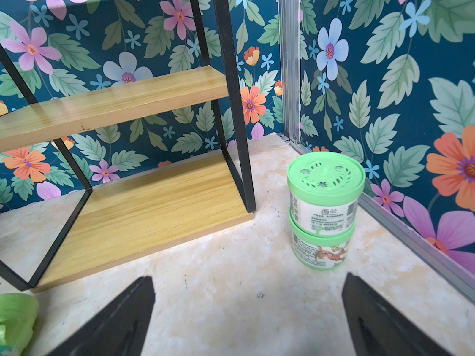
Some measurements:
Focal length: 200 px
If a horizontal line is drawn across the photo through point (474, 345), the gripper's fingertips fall above it.
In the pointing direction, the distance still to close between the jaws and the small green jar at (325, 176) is 107 mm.
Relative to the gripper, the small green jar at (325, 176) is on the right.
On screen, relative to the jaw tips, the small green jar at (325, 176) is higher.
